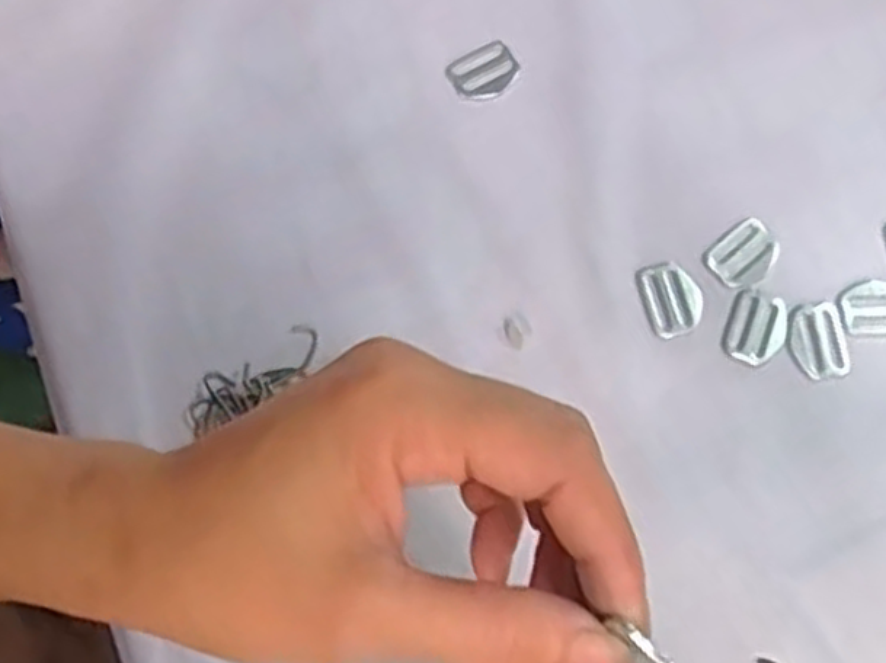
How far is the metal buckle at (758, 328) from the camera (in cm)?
42.3
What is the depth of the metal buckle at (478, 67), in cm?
45.6
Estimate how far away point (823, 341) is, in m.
0.42
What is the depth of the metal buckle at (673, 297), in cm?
42.2
